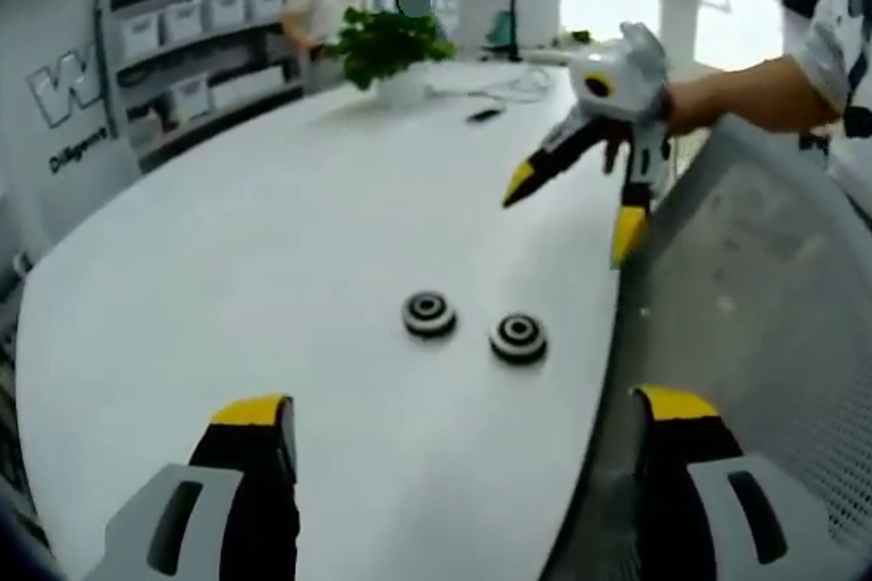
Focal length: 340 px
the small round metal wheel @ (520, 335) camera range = 9 inches
